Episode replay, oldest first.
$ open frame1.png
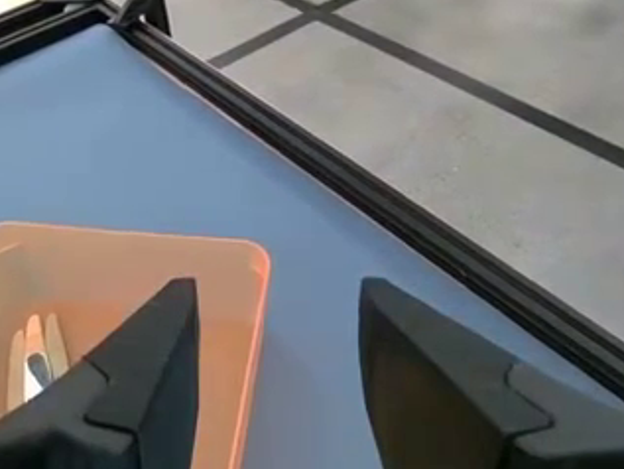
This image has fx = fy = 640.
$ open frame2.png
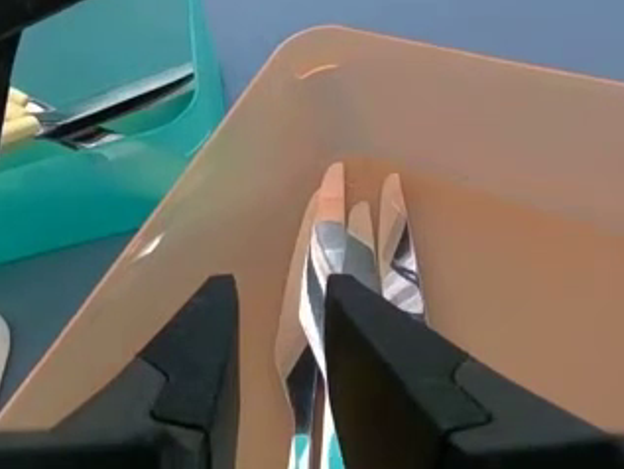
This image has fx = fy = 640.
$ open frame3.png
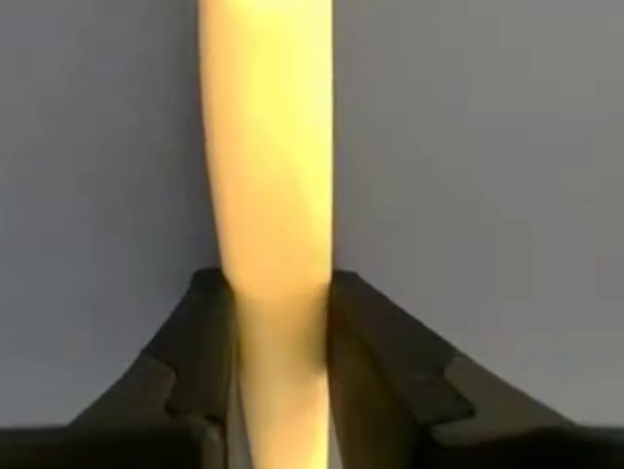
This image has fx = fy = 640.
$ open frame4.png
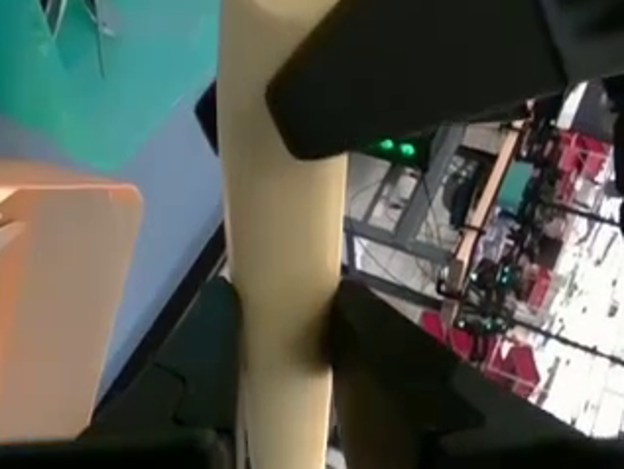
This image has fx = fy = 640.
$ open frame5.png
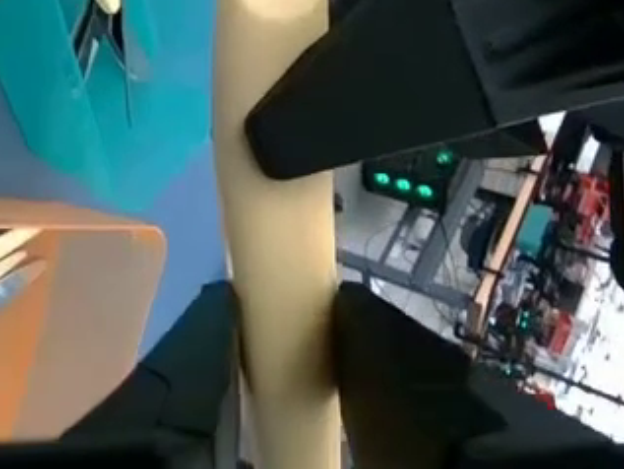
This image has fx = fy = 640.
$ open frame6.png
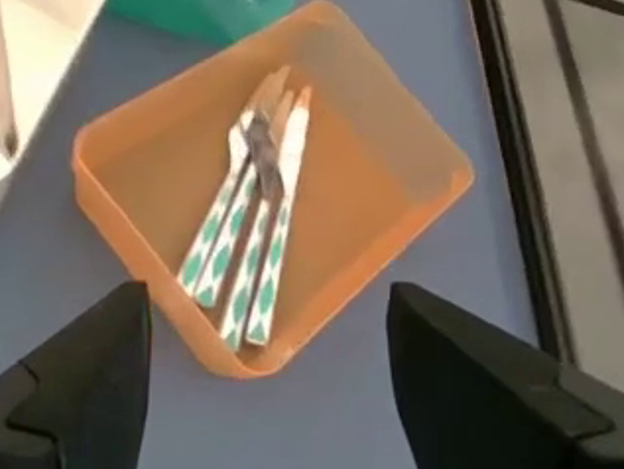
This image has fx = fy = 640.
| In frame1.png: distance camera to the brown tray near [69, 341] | 40 centimetres |
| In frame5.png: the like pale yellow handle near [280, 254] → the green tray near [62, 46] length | 18 centimetres |
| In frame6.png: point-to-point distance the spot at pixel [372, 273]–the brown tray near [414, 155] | 13 centimetres |
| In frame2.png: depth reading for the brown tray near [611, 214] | 25 centimetres |
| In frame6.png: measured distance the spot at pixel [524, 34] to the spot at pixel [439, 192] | 181 centimetres |
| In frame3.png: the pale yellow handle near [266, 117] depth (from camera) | 8 centimetres |
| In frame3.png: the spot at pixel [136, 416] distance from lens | 6 centimetres |
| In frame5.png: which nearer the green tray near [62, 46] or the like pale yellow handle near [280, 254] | the like pale yellow handle |
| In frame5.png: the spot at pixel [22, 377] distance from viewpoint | 36 centimetres |
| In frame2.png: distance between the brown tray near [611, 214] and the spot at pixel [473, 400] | 21 centimetres |
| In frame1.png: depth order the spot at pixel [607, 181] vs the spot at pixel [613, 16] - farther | the spot at pixel [613, 16] |
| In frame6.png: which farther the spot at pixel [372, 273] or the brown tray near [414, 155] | the brown tray near [414, 155] |
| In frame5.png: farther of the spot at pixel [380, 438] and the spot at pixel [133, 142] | the spot at pixel [133, 142] |
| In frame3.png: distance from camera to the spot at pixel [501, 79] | 11 centimetres |
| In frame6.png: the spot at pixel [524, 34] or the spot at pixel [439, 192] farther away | the spot at pixel [524, 34] |
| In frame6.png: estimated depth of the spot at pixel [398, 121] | 52 centimetres |
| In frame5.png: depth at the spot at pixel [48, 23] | 23 centimetres |
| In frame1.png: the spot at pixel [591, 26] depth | 220 centimetres |
